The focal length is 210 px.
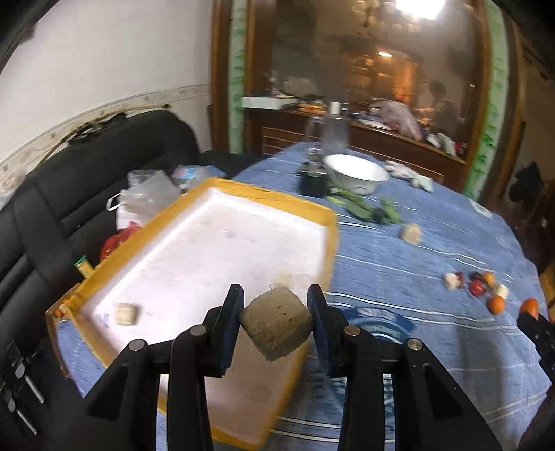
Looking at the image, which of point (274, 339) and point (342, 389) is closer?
point (274, 339)

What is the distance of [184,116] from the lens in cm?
118.2

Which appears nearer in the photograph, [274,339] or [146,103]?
[274,339]

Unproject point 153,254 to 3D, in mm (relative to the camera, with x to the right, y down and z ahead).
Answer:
(-167, 27, 259)

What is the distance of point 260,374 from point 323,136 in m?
0.535

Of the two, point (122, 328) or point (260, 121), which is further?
point (260, 121)

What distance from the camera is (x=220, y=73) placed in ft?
3.312

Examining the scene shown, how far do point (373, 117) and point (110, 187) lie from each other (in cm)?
127.5

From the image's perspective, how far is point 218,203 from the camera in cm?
36.4

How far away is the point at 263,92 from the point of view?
3.416 feet

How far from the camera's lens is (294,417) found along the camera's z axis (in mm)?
136

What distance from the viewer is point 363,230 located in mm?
339

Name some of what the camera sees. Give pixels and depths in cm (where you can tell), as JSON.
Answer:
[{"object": "rough brown chunk", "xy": [276, 321], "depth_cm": 9.0}, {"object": "black sofa", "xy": [69, 180]}, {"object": "yellow-rimmed white tray", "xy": [215, 243], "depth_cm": 29.2}]

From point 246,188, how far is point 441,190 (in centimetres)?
61.1

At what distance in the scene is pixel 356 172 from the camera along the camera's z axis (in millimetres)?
487

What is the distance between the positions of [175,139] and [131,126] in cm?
27.2

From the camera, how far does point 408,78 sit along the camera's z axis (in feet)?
2.282

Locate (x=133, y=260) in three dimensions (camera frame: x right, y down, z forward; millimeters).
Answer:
(-183, 34, 231)
